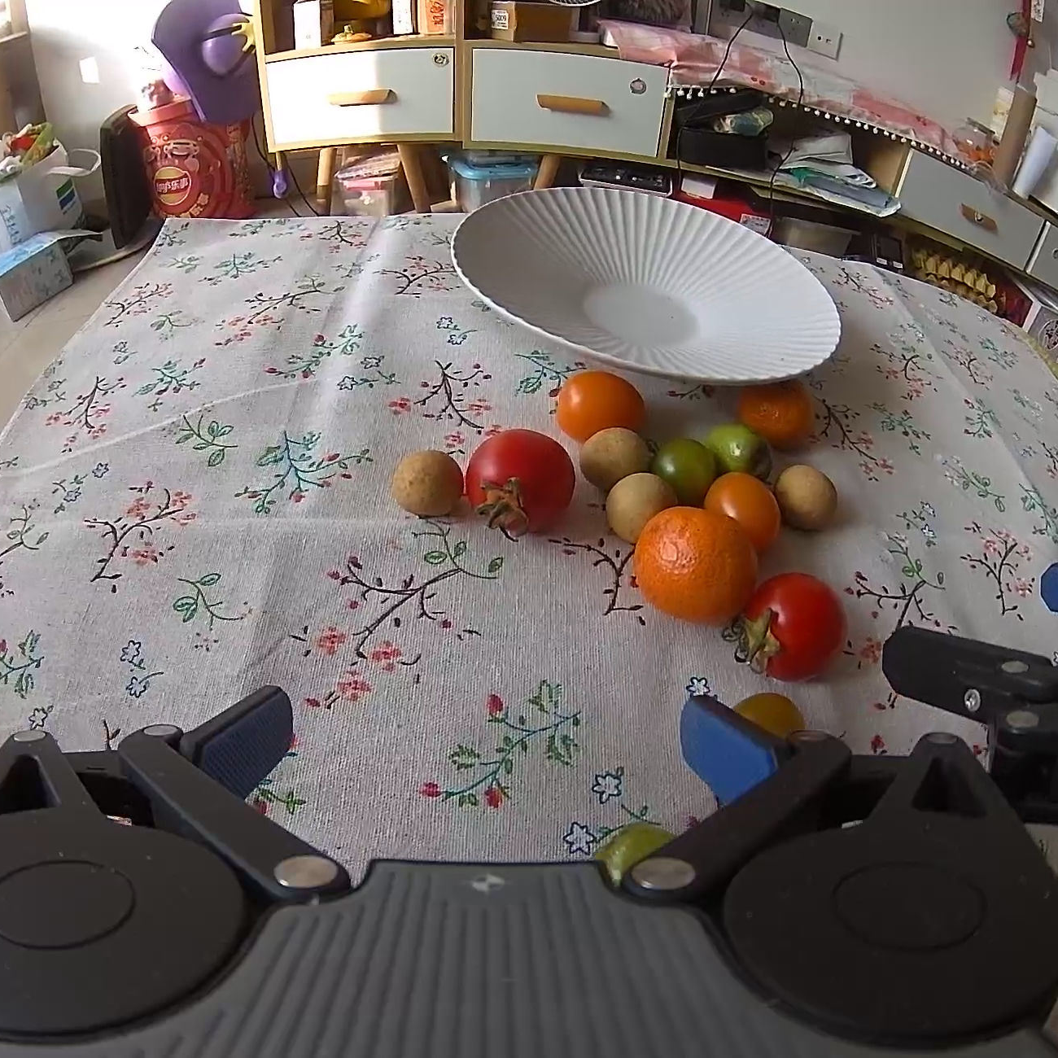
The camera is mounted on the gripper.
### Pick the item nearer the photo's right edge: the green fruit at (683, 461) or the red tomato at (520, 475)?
The green fruit.

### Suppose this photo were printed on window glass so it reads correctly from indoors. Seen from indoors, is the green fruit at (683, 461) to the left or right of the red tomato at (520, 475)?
Right.

